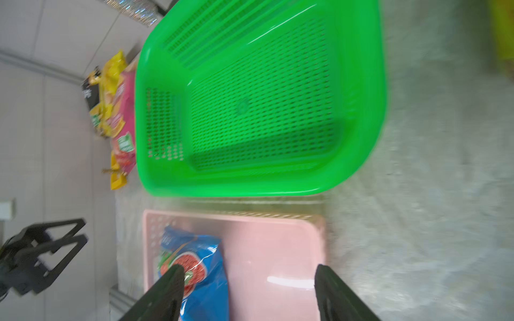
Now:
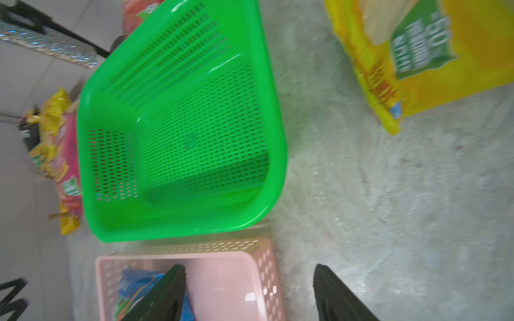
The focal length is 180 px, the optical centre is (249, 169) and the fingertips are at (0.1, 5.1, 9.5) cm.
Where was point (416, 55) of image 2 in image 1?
out of view
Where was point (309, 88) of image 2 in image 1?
[402, 45]
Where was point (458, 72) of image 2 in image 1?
out of view
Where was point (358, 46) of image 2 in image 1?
out of view
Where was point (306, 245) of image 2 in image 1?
[368, 230]
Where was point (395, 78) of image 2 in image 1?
out of view
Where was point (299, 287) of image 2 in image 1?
[353, 274]
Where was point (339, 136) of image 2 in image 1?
[437, 105]
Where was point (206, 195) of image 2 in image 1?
[253, 164]
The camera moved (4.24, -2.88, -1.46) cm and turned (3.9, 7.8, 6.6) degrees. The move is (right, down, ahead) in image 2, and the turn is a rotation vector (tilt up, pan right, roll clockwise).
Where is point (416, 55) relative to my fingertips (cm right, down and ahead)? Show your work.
Match in image 1: out of view, so can't triangulate
Estimated depth ≈ 14.1 cm
Right of the camera ≈ 13.1 cm
Down from the camera ≈ -8.4 cm
Offset = (right, down, depth) - fingertips = (13.1, -8.4, 14.1) - (0.1, 5.1, 9.5) = (13.0, -13.5, 4.6) cm
Would the fingertips close on that exact spot? no
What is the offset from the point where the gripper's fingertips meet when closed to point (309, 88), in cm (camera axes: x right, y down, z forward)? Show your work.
Match in image 1: (402, 45)
Lens distortion: small
Corrected for the turn = (402, 45) rotated by (-3.9, -7.8, -6.6) degrees = (347, 59)
Parallax in x = 347 - 309 = 38 px
Pixels from centre = 347 - 249 = 98 px
Depth = (focal length · move right - pixels from centre · move ahead) / parallax = (180 · 4.24 - 98 · (-1.46)) / 38 = (763.2 - (-143.08)) / 38 = 906.28 / 38 = 23.8 cm
Right of the camera ≈ 8.0 cm
Down from the camera ≈ -10.0 cm
Offset = (right, down, depth) - fingertips = (8.0, -10.0, 23.8) - (0.1, 5.1, 9.5) = (7.9, -15.1, 14.3) cm
Would the fingertips close on that exact spot? no
